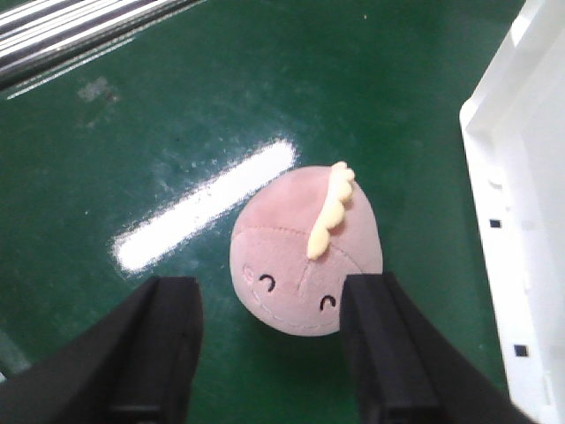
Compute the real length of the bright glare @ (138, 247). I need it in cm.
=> ~14.2 cm
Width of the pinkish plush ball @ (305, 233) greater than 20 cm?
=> No
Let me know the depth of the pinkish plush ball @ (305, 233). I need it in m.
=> ~0.202 m
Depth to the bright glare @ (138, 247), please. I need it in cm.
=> ~28.3 cm
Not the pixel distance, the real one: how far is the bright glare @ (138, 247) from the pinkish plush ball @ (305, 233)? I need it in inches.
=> ~5.2 in
